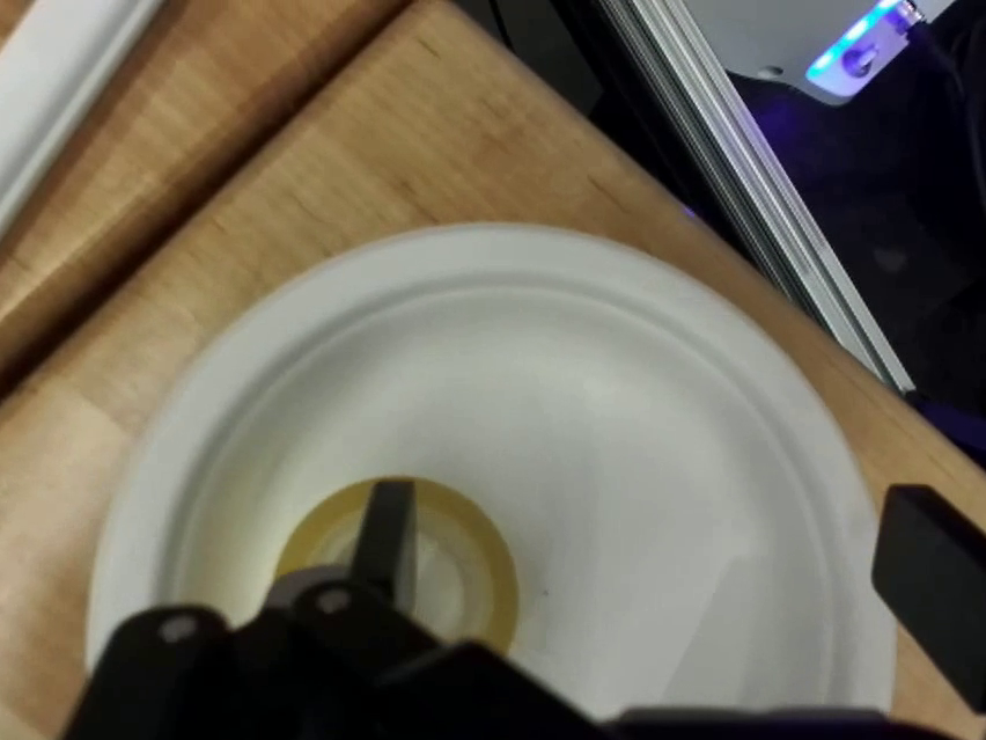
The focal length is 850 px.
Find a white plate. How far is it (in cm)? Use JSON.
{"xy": [653, 511], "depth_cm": 18.2}
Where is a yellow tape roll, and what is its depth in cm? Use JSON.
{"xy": [494, 579], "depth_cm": 17.2}
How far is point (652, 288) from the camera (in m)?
0.177
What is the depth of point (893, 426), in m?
0.210
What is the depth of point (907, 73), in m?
0.463
